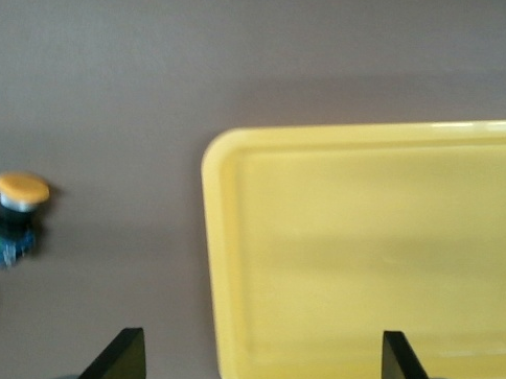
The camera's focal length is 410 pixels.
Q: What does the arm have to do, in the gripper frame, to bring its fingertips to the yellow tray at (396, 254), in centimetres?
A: Right by 11.0 cm; down by 2.5 cm; forward by 21.9 cm
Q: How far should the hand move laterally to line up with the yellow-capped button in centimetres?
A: Left by 23.3 cm
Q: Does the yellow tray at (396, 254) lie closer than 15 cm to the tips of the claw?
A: No
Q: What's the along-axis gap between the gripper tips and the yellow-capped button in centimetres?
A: 19.4 cm
